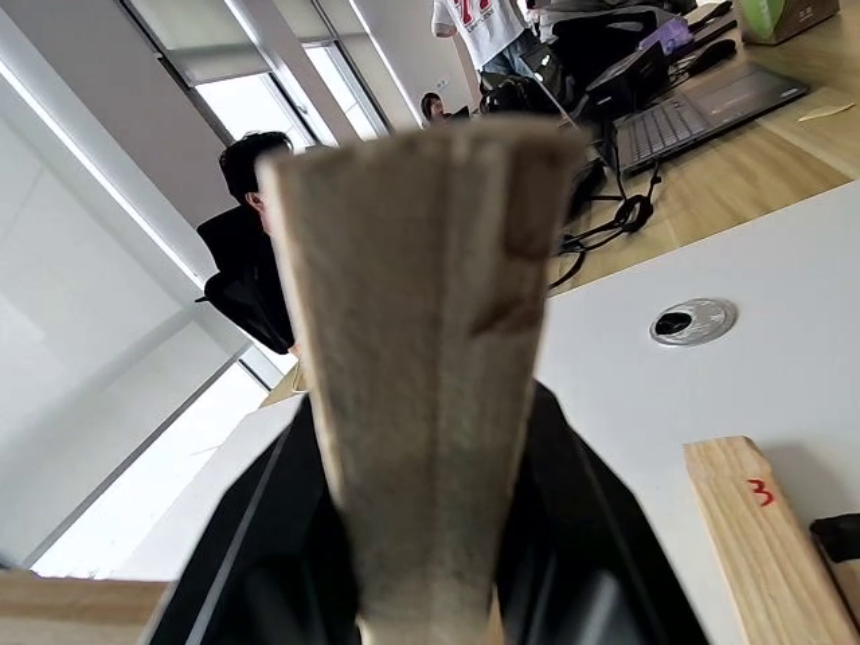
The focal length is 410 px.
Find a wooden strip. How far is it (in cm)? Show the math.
Position in the image: (784, 591)
Edges: (722, 566), (804, 530)
Span in pixels = sqrt((804 - 722)**2 + (566 - 530)**2) = 90 px
Actual span ~ 3.6 cm
Depth = focal length * actual span / span in pixels = 410 * 3.6 / 90 = 16.4 cm
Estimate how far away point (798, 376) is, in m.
0.245
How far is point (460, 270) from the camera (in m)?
0.047
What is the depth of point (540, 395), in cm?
7.8
